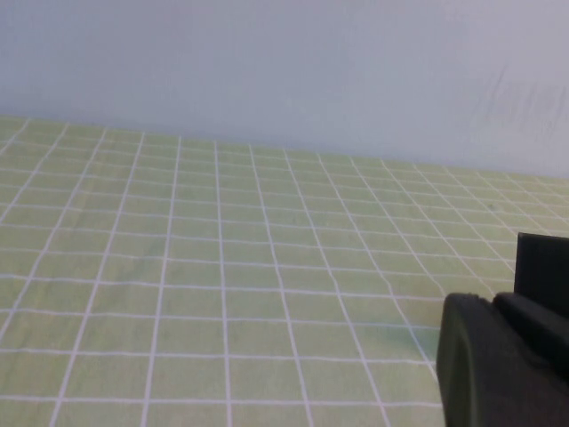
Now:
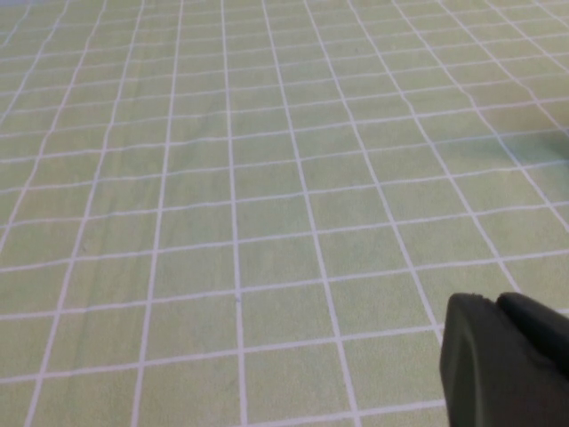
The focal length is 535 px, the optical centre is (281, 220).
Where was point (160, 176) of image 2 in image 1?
[82, 315]
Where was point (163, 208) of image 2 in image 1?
[77, 351]
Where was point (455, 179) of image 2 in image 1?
[369, 364]
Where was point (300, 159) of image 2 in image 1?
[227, 319]
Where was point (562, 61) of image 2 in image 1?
[470, 265]
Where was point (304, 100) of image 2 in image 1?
[240, 259]
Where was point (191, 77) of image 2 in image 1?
[135, 217]
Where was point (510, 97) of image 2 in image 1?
[424, 291]
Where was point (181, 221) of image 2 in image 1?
[94, 369]
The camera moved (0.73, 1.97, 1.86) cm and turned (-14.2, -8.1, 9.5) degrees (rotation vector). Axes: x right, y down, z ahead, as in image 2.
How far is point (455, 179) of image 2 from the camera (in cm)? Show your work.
In image 1: (369, 364)
Lens distortion: small
Corrected for the turn = (369, 364) rotated by (14.2, 8.1, -9.5) degrees = (457, 208)
Disparity in y = 208 - 179 = 29 px
Pixels from centre = 208 - 220 = -12 px
Depth = (focal length * move down - pixels from centre * move ahead) / disparity = (535 * 1.97 - (-12) * 1.86) / 29 = (1053.95 - (-22.32)) / 29 = 1076.27 / 29 = 37.1 cm
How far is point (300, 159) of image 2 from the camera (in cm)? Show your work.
In image 1: (227, 319)
Lens distortion: small
Corrected for the turn = (227, 319) rotated by (14.2, 8.1, -9.5) degrees = (309, 187)
Disparity in y = 187 - 159 = 28 px
Pixels from centre = 187 - 220 = -33 px
Depth = (focal length * move down - pixels from centre * move ahead) / disparity = (535 * 1.97 - (-33) * 1.86) / 28 = (1053.95 - (-61.38)) / 28 = 1115.33 / 28 = 39.8 cm
